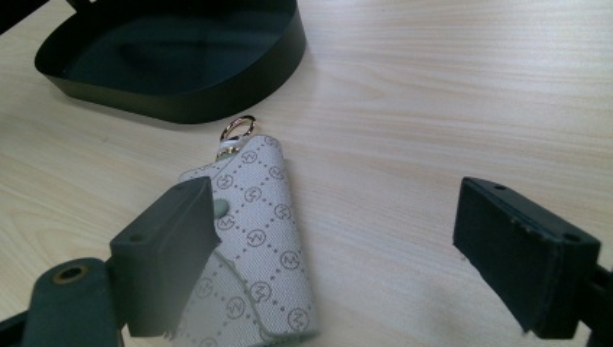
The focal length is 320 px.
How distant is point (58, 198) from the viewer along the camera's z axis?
22.8cm

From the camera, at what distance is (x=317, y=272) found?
152 millimetres

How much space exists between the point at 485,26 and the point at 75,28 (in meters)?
0.416

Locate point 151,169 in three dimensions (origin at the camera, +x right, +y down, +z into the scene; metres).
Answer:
(-0.109, -0.002, 0.221)

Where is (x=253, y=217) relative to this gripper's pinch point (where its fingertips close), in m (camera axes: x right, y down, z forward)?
(-0.033, 0.014, 0.035)

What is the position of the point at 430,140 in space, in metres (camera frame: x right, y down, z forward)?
(0.071, -0.018, 0.179)

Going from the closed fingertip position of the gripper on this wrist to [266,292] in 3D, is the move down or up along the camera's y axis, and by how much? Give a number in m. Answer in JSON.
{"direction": "down", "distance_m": 0.041}

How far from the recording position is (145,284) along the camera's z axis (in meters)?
0.063

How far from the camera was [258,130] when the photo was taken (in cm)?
21.8

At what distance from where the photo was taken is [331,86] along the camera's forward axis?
0.740 feet

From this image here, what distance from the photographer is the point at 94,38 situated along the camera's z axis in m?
0.366

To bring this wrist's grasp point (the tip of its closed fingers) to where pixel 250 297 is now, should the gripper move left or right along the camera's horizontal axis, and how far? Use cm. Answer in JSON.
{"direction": "left", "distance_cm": 3.1}

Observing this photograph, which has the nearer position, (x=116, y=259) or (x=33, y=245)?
(x=116, y=259)

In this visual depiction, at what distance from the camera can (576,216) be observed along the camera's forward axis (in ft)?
0.454

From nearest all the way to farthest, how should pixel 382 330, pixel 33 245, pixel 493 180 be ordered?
pixel 382 330
pixel 493 180
pixel 33 245

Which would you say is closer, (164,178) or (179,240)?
(179,240)

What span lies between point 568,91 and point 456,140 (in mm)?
70

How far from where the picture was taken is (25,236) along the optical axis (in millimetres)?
215

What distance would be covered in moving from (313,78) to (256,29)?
0.311ft

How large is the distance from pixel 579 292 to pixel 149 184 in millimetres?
221

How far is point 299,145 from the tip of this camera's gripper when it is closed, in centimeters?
9.3

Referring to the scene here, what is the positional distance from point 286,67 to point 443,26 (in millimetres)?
120

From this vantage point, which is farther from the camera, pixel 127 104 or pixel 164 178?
pixel 127 104

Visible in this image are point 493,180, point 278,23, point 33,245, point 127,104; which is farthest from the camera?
point 278,23

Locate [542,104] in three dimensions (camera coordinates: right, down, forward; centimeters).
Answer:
(13.2, -3.8, 17.4)

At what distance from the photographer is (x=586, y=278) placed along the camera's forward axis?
2.44 inches

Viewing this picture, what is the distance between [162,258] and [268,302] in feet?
0.222
